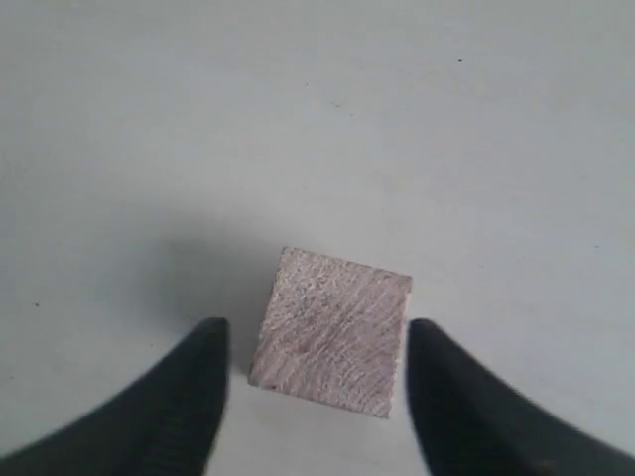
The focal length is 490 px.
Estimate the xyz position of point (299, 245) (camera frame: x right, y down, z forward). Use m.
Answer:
(-0.008, 0.013, 0.226)

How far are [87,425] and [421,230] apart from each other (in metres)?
0.18

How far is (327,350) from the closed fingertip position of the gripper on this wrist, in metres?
0.04

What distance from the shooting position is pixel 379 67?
258 millimetres

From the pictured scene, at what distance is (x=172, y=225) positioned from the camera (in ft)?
0.75

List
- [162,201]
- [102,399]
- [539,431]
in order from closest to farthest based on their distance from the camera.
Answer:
[539,431] < [102,399] < [162,201]

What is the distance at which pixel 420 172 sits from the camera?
0.24m

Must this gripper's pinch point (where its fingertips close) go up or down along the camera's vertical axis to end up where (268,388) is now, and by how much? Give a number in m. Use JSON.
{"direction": "down", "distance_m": 0.023}

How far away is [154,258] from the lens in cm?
22.3

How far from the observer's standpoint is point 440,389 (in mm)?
95

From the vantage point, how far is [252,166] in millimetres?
238

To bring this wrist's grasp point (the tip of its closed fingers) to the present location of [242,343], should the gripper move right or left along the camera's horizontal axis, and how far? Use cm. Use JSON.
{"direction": "left", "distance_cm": 3.1}

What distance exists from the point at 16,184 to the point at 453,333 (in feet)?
0.70

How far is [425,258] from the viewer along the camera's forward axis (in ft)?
0.74

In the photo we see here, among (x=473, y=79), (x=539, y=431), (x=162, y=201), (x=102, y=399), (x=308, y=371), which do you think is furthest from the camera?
(x=473, y=79)

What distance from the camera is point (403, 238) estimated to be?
0.23 metres

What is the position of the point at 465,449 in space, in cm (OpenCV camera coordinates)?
(2.5, 3.8, 8.2)

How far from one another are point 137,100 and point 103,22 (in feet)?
0.17

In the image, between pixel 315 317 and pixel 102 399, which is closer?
pixel 315 317

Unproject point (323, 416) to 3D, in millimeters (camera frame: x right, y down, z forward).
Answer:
(3, 82, 204)

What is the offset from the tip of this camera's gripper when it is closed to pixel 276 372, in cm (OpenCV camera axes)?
(-1.2, 1.8, 3.9)

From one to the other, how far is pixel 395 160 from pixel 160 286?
12.6 cm

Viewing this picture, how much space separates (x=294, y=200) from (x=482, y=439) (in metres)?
0.17

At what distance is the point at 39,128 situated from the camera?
0.24 m

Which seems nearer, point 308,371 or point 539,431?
point 539,431

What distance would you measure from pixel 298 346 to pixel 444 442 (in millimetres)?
75
